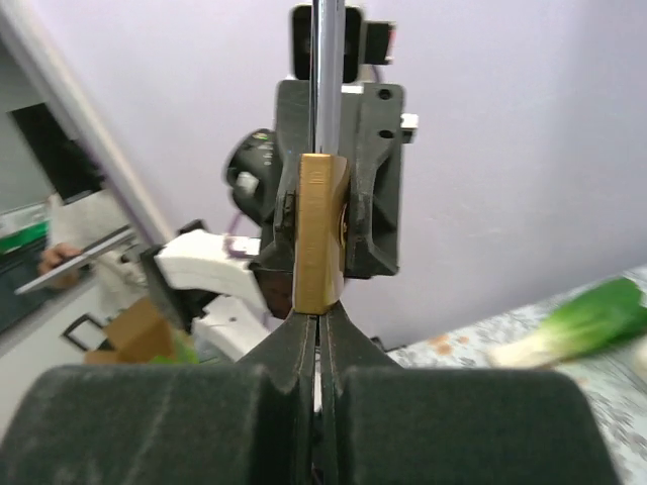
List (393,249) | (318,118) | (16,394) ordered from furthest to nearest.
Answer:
(16,394) → (393,249) → (318,118)

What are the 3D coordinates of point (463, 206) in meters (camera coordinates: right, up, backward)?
(0.249, 0.072, -0.706)

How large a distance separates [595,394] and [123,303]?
1335 mm

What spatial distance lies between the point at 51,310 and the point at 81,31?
2215 millimetres

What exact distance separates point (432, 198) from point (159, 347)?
75.0 cm

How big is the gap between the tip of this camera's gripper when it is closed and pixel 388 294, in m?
0.652

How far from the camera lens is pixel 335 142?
0.126 metres

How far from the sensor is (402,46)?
61.8 cm

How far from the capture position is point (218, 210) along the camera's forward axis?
0.717m

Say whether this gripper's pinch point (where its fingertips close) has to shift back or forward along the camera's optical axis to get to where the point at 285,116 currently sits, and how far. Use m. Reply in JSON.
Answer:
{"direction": "forward", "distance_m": 0.047}

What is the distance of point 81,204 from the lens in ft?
4.151

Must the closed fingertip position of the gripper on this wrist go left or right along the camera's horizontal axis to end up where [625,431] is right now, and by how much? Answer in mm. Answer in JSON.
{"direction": "right", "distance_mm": 349}

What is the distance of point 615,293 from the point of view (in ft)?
1.812

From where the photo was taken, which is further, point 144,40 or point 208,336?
point 144,40

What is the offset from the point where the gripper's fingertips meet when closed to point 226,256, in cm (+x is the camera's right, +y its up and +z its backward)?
(-9.5, 1.0, -24.6)

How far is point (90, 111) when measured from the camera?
0.657 meters

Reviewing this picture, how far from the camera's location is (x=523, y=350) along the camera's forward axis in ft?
1.844

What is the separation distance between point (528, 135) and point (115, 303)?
1.324 metres

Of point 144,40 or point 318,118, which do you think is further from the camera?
point 144,40

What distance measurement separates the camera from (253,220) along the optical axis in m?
0.321

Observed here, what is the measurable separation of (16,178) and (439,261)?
2.806 meters

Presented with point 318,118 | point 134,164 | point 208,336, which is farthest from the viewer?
point 134,164

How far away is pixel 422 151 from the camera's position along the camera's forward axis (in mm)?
675

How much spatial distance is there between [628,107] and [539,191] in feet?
0.584

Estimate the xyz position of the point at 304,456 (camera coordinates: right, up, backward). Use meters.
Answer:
(-0.003, -0.034, -0.064)

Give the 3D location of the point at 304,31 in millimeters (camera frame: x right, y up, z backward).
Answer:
(-11, 121, -222)

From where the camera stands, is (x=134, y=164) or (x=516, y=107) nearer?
(x=516, y=107)
